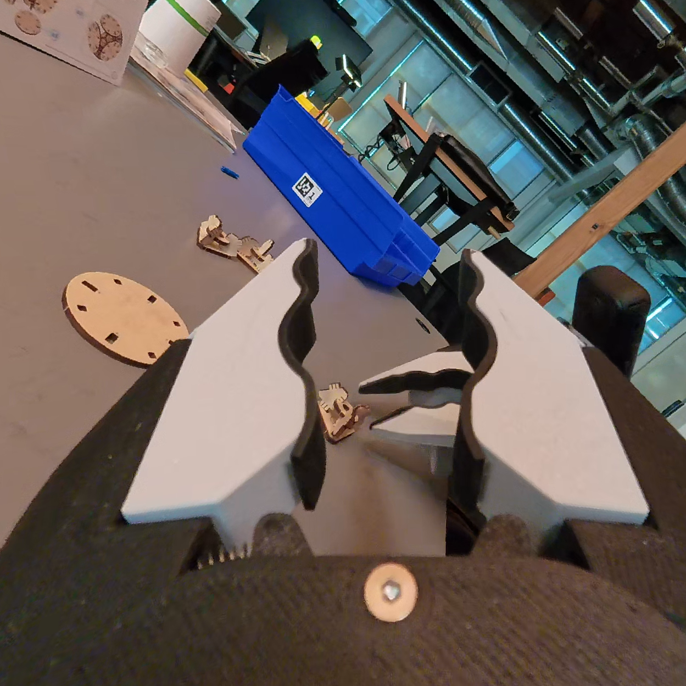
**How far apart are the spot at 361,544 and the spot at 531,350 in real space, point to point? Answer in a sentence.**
They're about 6.1 inches apart.

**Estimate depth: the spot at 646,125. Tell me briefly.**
Depth: 128.5 inches.

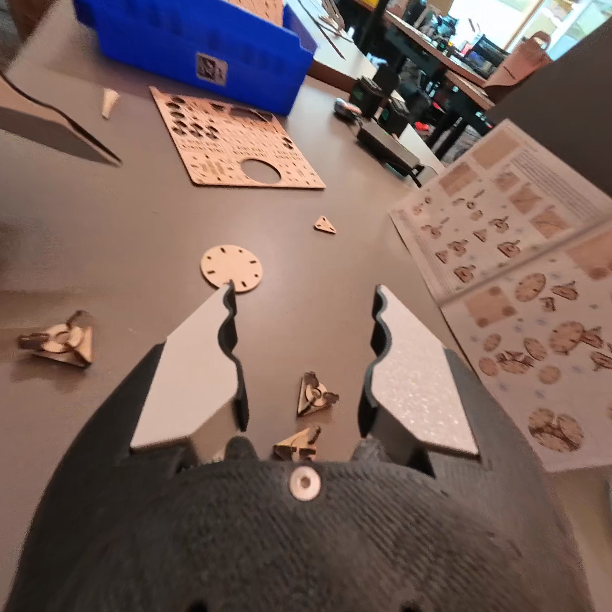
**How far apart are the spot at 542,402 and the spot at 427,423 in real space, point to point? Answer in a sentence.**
They're about 10.5 inches apart.

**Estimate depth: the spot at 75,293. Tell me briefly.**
Depth: 6.8 inches.

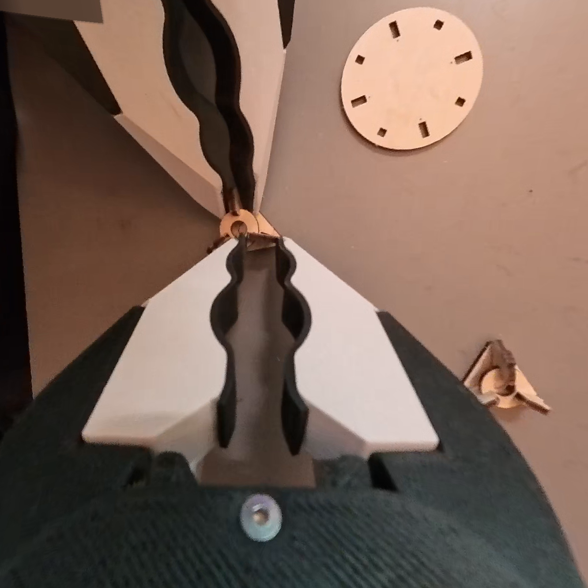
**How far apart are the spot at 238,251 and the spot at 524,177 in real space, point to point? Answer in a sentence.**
They're about 4.7 inches apart.

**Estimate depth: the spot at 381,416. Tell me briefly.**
Depth: 2.8 inches.

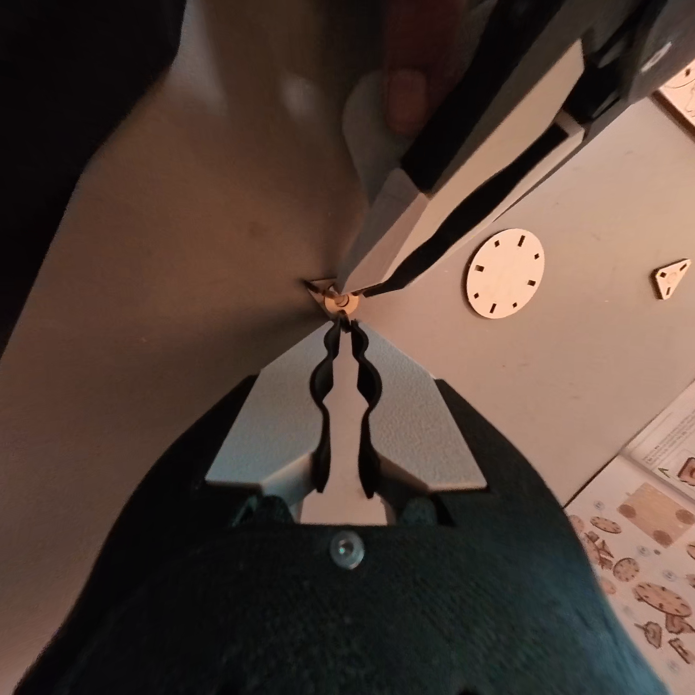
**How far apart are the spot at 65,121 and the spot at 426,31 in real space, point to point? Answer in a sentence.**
They're about 4.9 inches apart.

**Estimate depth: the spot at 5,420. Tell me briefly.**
Depth: 5.5 inches.

